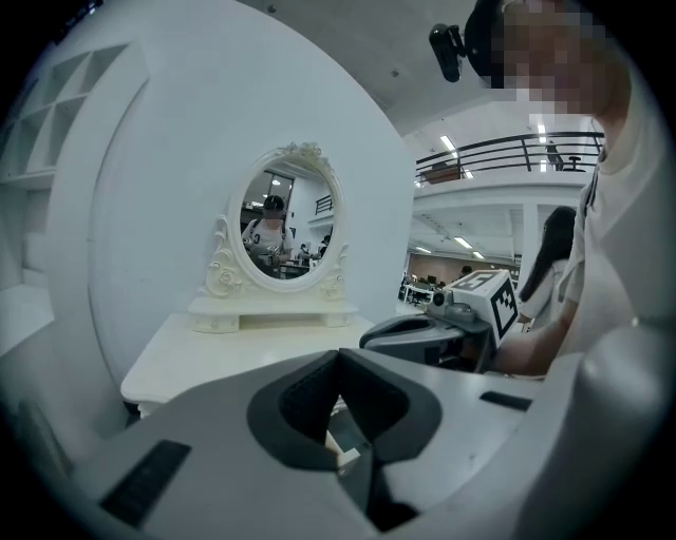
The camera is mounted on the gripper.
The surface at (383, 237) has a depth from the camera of 101cm.
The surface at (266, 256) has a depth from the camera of 68cm.
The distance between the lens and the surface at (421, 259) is 513cm.
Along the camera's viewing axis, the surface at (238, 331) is 53cm out.
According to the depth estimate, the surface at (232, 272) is 58cm from the camera.
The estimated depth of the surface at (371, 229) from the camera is 94cm.
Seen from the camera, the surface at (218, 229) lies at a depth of 53cm.
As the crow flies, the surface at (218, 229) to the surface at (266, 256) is 23cm.
